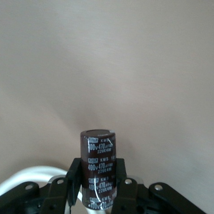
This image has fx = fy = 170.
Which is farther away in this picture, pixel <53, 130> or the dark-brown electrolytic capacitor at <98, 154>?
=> Pixel <53, 130>
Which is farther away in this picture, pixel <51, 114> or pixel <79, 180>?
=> Pixel <51, 114>
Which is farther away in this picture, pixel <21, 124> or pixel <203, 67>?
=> Pixel <21, 124>
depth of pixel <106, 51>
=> About 0.218 m
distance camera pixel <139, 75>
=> About 0.217 m
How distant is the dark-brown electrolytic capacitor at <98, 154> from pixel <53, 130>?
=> About 0.118 m
